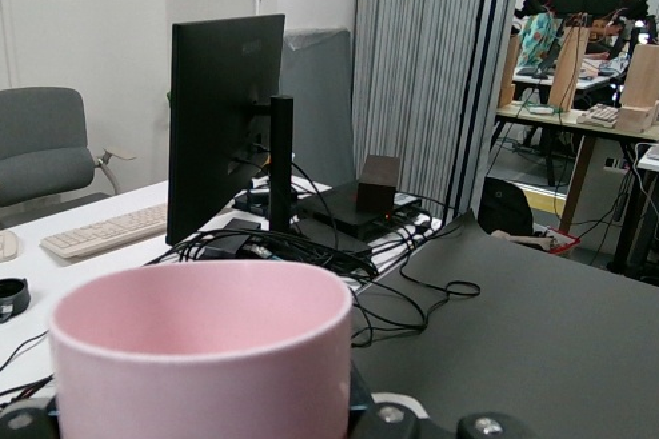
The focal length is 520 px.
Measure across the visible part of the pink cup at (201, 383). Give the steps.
Actual size ≈ 6.0 cm
Edges: (58, 383), (347, 383)
Apparent size = 347 - 58 = 289 px
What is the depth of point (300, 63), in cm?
228.2
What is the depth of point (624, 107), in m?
2.201
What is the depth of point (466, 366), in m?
0.749
